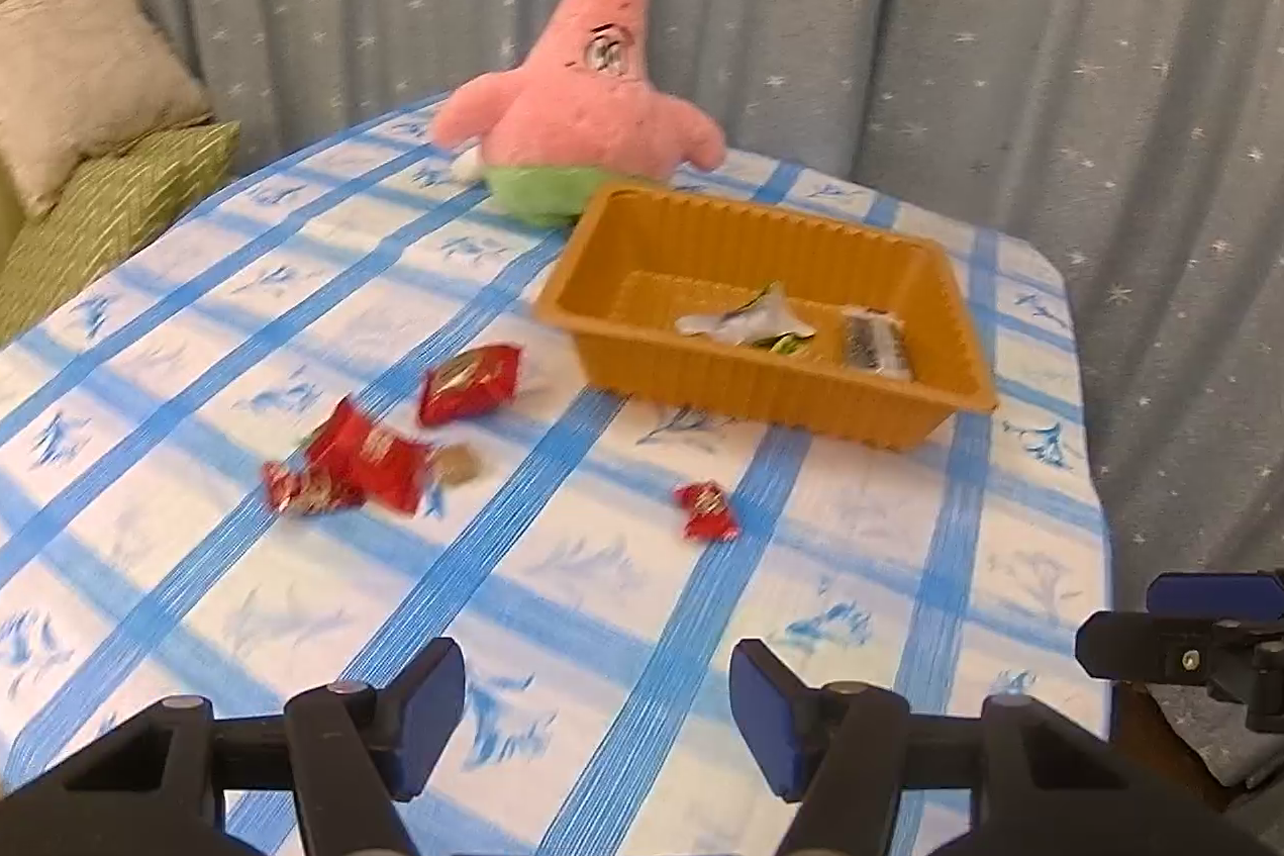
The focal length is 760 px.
Question: Is a small cleared corner of the counter enough for the orange tray near x=648, y=257 if it's enough for the crinkly red twist-wrapped sweet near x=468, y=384?
Answer: no

Question: Suppose a drawer is sized exactly for the crinkly red twist-wrapped sweet. Could the orange tray near x=648, y=257 go in it?
Answer: no

